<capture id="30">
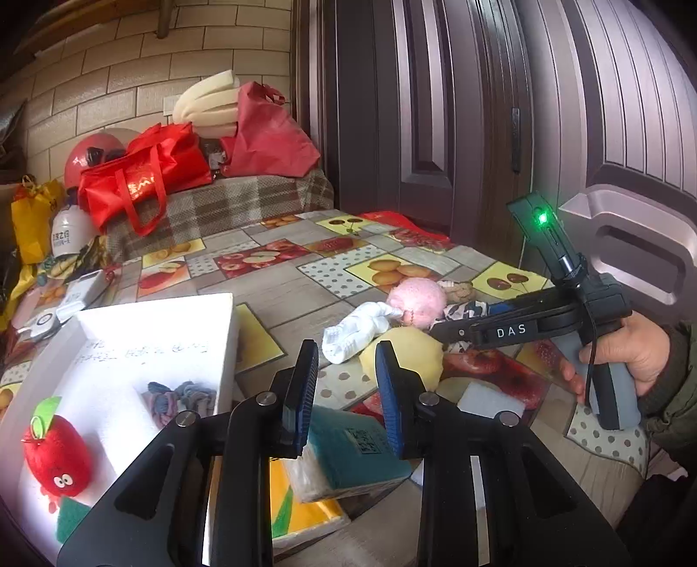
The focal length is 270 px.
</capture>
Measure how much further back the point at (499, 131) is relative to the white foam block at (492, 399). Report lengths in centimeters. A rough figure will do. 27
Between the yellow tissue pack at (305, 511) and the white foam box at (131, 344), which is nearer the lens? yellow tissue pack
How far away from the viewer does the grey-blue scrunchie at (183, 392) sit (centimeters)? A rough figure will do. 17
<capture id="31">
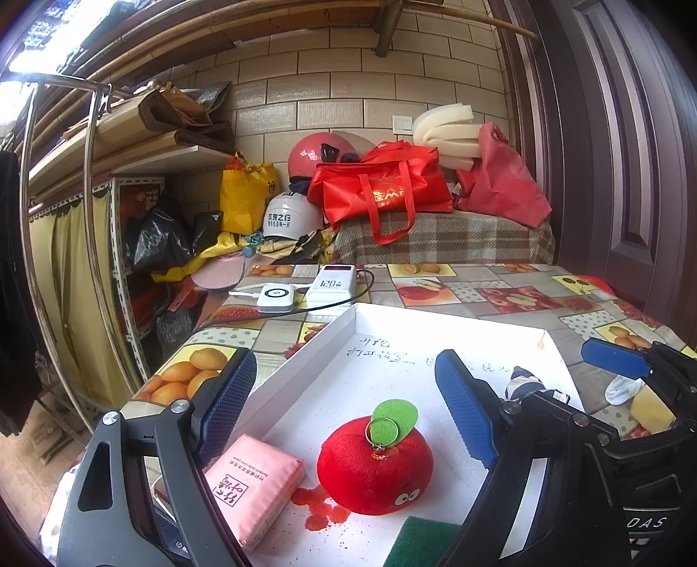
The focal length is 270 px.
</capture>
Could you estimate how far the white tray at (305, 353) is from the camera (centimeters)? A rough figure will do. 24
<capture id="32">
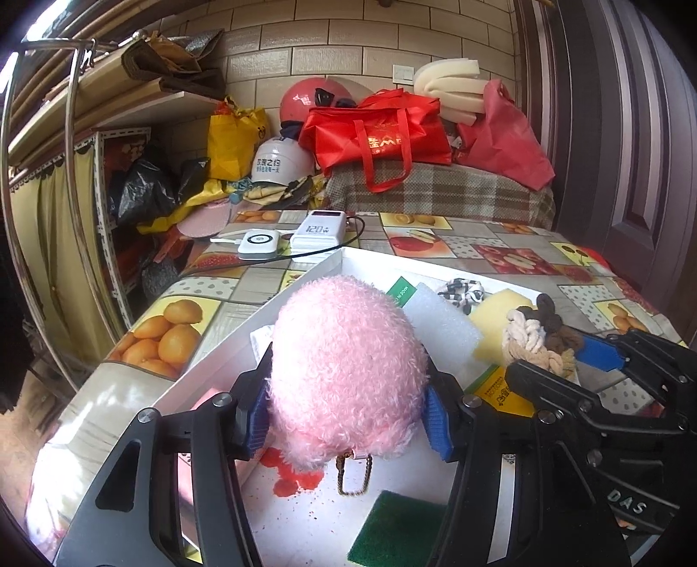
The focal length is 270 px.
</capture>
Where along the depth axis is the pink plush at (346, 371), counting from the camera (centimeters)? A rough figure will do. 8
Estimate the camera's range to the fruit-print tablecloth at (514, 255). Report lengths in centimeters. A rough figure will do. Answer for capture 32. 44
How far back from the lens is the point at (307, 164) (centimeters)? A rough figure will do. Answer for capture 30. 74
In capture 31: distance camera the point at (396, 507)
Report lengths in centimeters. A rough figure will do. 11
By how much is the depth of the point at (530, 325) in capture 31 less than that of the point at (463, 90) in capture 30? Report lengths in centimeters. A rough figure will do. 21
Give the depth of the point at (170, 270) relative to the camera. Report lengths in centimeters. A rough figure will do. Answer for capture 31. 84
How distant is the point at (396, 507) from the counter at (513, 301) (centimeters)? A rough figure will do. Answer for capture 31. 43
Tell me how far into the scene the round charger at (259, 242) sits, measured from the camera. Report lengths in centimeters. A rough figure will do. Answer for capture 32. 39
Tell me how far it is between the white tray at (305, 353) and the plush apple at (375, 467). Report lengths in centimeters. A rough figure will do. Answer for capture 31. 14
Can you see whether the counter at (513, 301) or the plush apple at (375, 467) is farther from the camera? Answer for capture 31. counter
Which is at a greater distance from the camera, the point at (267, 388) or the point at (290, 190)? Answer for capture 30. point at (290, 190)
